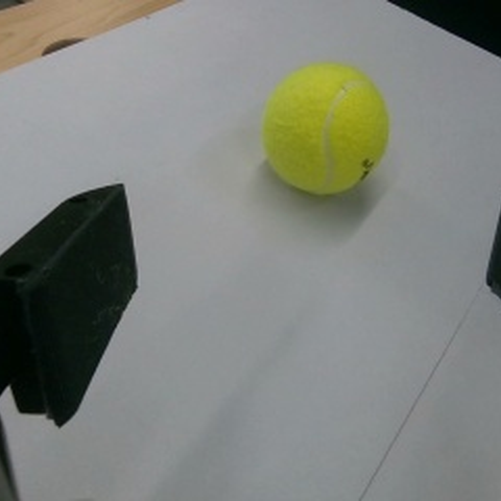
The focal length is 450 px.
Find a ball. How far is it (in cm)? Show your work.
Location: (324, 128)
Opposite edges: (316, 192), (334, 64)
Apparent size = √((334 - 316)² + (192 - 64)²) = 129 px
Actual size ≈ 6.2 cm
Distance = focal length · actual size / apparent size = 450 · 6.2 / 129 = 21.6 cm
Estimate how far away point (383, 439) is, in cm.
18.0
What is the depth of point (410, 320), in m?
0.216
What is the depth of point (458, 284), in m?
0.235
